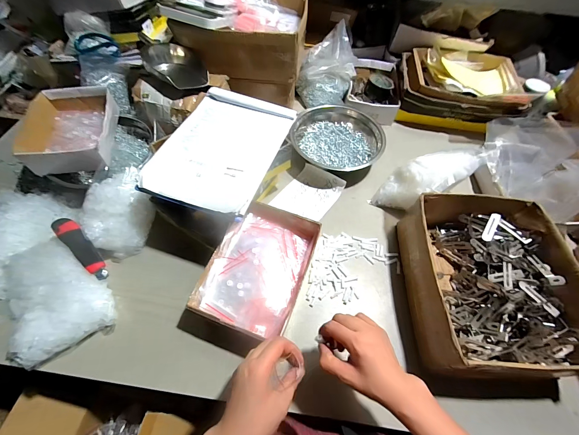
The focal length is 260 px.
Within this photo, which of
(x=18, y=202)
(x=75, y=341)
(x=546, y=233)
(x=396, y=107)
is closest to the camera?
(x=75, y=341)

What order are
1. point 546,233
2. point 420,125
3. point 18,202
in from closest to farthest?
point 546,233 → point 18,202 → point 420,125

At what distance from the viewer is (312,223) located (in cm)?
55.8

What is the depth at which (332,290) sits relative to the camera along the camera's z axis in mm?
545

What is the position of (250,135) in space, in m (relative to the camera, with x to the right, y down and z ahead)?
(-0.083, -0.175, 0.563)

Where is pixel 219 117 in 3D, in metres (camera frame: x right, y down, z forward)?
(-0.155, -0.223, 0.583)

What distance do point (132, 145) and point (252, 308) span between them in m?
0.541

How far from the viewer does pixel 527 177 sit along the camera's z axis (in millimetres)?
641

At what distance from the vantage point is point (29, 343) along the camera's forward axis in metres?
0.434

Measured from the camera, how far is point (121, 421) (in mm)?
589

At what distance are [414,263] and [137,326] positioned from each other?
0.553 m

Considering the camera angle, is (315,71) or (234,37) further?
(315,71)

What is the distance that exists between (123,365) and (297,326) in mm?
316

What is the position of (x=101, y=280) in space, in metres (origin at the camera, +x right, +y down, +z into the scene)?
(-0.362, 0.121, 0.505)

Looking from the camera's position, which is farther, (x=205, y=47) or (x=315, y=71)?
(x=315, y=71)

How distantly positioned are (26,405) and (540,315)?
1.007 meters

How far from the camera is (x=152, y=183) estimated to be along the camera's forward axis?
0.477 m

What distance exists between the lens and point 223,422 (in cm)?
30.8

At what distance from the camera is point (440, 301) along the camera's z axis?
16.83 inches

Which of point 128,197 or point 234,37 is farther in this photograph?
point 234,37

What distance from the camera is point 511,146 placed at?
0.686 meters

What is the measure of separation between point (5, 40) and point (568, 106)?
1.763 meters

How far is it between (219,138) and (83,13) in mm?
593
